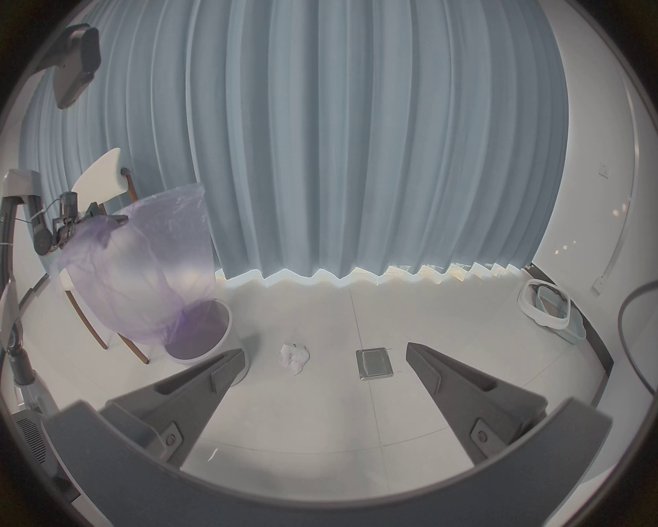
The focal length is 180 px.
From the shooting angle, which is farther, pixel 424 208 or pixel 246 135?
pixel 424 208

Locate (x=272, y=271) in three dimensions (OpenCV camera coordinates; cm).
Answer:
(-29.5, 3.0, 92.8)

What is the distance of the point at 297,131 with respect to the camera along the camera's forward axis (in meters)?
0.55

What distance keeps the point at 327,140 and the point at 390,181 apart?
30.9cm

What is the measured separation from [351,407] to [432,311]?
1.850 feet

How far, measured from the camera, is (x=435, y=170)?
0.63 meters

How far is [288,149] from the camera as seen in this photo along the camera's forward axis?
1.978 feet

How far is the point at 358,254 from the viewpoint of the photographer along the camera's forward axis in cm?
91.1

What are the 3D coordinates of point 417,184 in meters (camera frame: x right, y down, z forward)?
(0.392, -0.351, 0.679)

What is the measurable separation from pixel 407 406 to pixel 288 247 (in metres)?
0.83

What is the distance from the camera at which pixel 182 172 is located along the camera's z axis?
1.990 feet

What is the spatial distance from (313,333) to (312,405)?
0.27 metres

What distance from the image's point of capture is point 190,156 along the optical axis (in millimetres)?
596

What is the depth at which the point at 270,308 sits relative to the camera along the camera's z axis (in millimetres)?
779

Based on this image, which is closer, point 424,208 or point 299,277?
point 424,208

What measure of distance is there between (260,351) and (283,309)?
0.22 meters

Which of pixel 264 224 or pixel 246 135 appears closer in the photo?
pixel 246 135

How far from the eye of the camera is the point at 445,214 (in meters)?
0.75

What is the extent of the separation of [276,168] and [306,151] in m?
0.17

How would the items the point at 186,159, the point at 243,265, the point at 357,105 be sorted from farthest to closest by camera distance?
the point at 243,265 > the point at 186,159 > the point at 357,105

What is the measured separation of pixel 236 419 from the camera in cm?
39.6

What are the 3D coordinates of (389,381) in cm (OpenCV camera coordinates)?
(20.9, 38.9, 51.1)

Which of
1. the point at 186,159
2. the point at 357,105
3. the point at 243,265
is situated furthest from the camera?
the point at 243,265
